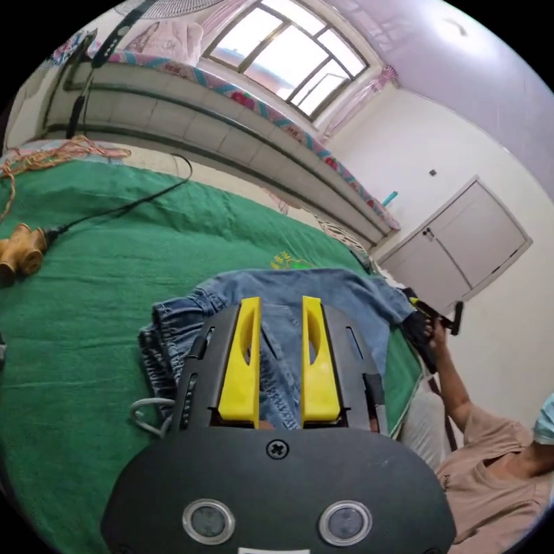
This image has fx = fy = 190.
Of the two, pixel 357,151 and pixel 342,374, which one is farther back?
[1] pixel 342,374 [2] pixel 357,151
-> [2]
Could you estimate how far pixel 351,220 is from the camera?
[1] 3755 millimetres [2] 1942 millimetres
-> [2]
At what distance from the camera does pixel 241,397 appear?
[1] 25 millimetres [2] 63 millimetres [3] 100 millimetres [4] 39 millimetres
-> [2]
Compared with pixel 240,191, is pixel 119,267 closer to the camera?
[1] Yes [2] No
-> [1]
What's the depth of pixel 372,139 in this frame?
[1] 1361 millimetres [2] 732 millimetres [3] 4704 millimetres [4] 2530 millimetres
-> [4]
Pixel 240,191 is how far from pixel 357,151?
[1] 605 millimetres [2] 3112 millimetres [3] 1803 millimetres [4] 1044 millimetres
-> [2]
